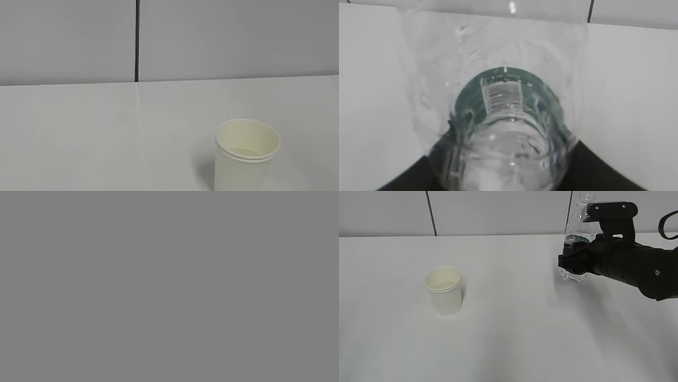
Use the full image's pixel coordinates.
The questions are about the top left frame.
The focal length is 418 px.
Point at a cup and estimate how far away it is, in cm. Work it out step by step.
Location: (244, 162)
Edges: (215, 162), (269, 164)
Size in the image = √((269 - 215)² + (164 - 162)²) = 54 px
Actual size ≈ 6.1 cm
Depth = focal length · actual size / size in the image = 418 · 6.1 / 54 = 47.2 cm
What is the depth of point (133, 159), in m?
0.564
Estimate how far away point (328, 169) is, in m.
0.570
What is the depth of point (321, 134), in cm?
63.4
